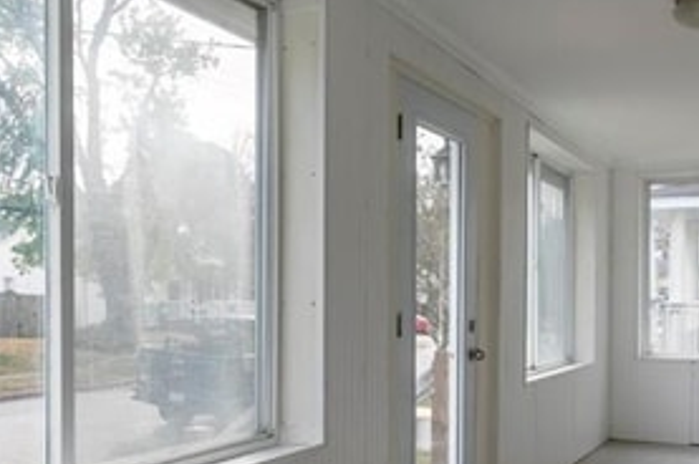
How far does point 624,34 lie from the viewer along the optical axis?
3.82 m

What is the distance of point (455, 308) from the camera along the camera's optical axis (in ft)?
13.3

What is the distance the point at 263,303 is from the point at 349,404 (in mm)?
506

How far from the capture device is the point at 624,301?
6.89 meters

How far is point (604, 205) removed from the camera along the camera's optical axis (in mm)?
6752

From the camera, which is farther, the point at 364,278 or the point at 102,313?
the point at 364,278

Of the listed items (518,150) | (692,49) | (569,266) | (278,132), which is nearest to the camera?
(278,132)

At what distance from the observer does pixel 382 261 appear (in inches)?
128

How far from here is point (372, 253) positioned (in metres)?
3.19

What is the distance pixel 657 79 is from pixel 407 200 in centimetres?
183

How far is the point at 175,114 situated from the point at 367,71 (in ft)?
3.13

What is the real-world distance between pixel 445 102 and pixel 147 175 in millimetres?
1932

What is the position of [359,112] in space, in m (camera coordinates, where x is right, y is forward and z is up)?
(0.03, 3.14, 0.43)

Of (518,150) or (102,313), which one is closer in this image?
(102,313)

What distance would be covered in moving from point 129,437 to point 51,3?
1133mm

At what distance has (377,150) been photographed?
10.7ft

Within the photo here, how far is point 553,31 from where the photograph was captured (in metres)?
3.80

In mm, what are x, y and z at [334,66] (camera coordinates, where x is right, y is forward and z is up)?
(-55, 2982, 567)

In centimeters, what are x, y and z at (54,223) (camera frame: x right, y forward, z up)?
(-71, 201, 2)

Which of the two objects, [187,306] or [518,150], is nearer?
[187,306]

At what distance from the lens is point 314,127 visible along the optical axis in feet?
9.52

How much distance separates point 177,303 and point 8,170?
677 millimetres

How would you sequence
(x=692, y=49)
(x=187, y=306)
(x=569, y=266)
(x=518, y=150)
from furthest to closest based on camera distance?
(x=569, y=266) → (x=518, y=150) → (x=692, y=49) → (x=187, y=306)
